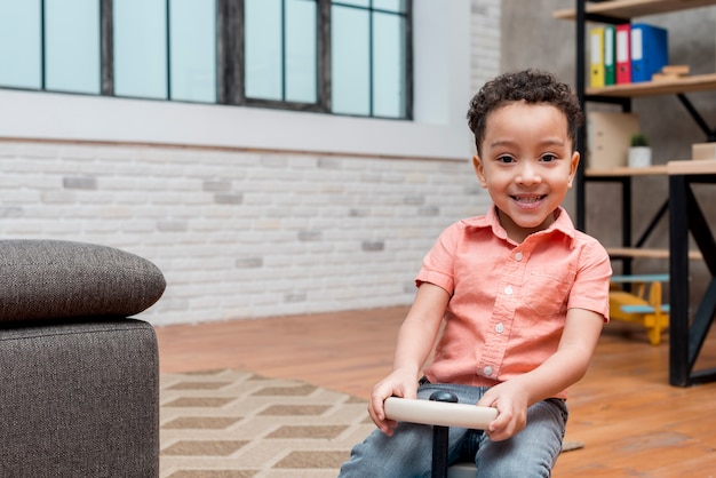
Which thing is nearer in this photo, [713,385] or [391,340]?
[713,385]

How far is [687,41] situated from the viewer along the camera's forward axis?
167 inches

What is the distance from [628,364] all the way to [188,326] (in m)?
1.80

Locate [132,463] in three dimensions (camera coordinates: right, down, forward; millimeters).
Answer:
(-305, 304, 1279)

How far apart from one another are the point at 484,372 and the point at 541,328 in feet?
0.30

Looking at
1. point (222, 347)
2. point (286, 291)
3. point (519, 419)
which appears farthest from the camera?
point (286, 291)

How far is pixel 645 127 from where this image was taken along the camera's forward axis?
4.41m

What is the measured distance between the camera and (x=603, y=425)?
6.96ft

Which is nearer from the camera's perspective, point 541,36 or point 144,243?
point 144,243

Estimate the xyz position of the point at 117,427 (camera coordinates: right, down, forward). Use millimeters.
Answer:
(-321, 251, 1261)

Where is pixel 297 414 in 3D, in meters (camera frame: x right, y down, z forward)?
(-0.14, 0.42, 2.24)

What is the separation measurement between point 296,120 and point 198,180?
1.79ft

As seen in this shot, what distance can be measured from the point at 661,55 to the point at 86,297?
3155mm

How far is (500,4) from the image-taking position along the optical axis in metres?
5.08

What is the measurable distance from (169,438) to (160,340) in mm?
1511

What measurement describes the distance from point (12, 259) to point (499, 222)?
0.63m

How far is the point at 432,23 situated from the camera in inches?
189

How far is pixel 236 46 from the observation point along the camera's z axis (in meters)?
4.13

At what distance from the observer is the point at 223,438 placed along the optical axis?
2.01 m

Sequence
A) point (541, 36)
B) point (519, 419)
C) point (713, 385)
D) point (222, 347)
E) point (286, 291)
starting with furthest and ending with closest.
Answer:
1. point (541, 36)
2. point (286, 291)
3. point (222, 347)
4. point (713, 385)
5. point (519, 419)

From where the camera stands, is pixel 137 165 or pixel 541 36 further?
pixel 541 36

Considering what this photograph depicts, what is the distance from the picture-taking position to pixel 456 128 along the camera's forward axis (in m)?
4.82

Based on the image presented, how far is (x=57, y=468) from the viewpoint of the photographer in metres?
1.21
